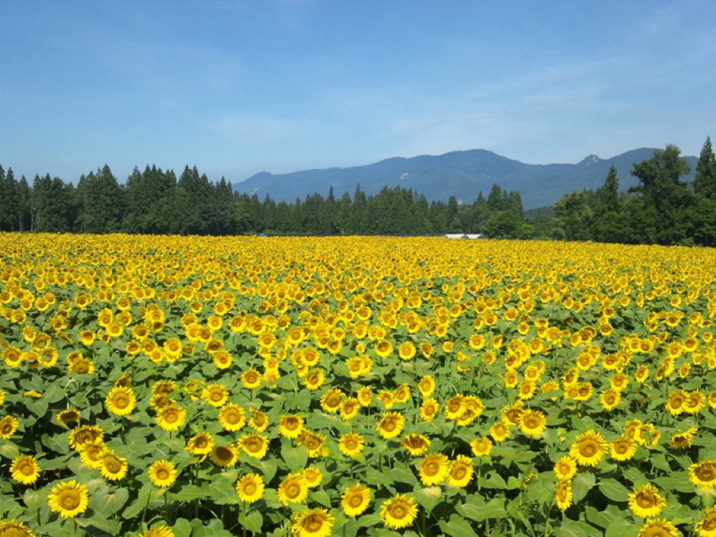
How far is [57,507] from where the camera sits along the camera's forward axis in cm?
246

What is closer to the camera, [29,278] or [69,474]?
[69,474]

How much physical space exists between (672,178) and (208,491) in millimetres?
73385

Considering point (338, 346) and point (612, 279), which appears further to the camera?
point (612, 279)

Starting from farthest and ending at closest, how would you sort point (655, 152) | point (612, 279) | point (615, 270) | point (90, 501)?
1. point (655, 152)
2. point (615, 270)
3. point (612, 279)
4. point (90, 501)

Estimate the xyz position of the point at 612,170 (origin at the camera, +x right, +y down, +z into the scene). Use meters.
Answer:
(31.39, -12.18, 67.24)

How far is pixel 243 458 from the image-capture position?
296 cm

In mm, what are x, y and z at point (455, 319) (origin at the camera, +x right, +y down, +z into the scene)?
(1427, 747, 7864)

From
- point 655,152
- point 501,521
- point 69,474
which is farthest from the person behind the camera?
point 655,152

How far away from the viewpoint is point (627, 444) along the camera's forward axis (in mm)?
3198

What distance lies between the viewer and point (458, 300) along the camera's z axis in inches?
357

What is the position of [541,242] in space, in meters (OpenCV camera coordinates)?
(14.11, -2.03, 41.61)

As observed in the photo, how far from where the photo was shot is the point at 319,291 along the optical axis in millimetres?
9360

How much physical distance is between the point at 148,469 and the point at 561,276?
45.7 ft

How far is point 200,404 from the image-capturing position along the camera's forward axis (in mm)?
3771

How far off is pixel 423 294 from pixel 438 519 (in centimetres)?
716

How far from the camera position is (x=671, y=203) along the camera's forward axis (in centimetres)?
6367

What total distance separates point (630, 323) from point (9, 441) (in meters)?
9.51

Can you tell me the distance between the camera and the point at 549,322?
8.91 metres

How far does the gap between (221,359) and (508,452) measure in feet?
8.40

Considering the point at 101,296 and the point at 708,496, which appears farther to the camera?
the point at 101,296

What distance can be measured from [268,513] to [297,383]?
63.8 inches

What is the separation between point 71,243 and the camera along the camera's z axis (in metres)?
20.1
